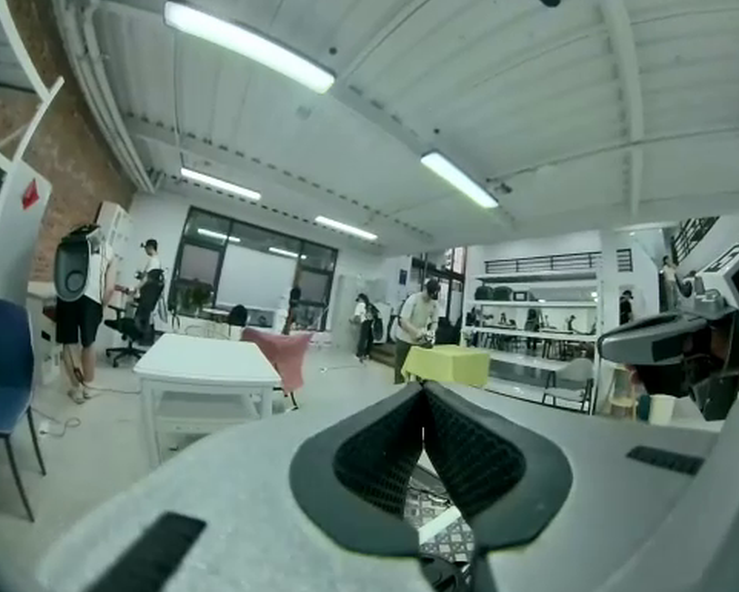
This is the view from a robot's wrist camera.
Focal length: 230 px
Query: Depth-wise, which is further back, the spot at pixel [329, 146] or the spot at pixel [364, 189]?
Result: Looks like the spot at pixel [364, 189].
Query: Who's closer to the camera, the spot at pixel [497, 143] or the spot at pixel [524, 389]?
Result: It looks like the spot at pixel [497, 143] is nearer.
Query: distance camera the spot at pixel [447, 191]
Use metres.
Result: Its depth is about 2.85 metres.
Query: How much more distant from the viewpoint is the spot at pixel [371, 314] than the spot at pixel [418, 325]? Use metres.
Result: It's 2.20 metres farther away.
